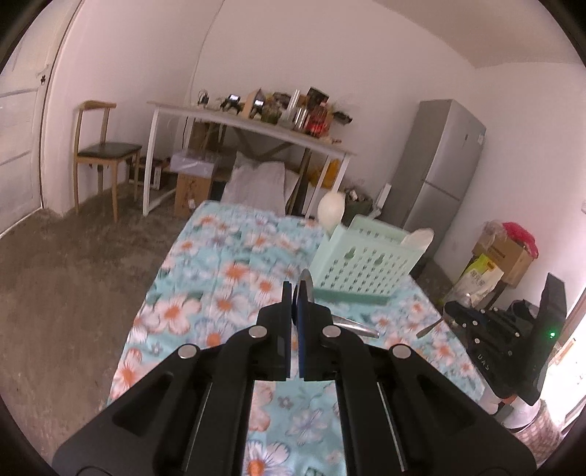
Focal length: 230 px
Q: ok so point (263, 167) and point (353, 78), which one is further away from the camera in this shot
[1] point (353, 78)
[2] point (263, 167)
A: [1]
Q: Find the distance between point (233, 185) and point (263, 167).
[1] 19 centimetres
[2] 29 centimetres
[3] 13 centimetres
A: [2]
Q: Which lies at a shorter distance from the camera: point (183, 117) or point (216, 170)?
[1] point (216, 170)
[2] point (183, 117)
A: [1]
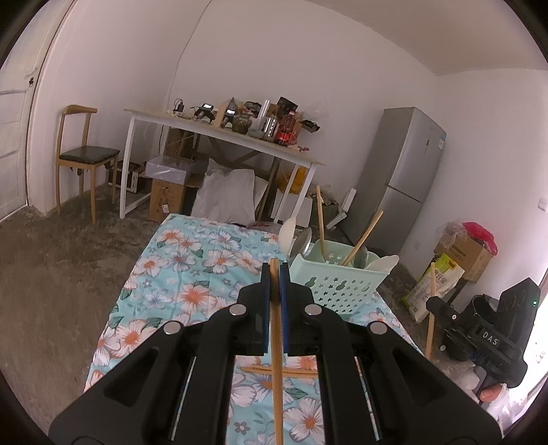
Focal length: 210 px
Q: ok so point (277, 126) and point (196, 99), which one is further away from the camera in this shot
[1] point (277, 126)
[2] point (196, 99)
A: [2]
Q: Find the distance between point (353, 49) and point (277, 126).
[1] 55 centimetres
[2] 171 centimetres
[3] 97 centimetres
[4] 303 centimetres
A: [2]
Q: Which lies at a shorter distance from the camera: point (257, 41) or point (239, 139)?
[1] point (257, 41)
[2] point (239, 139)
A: [2]
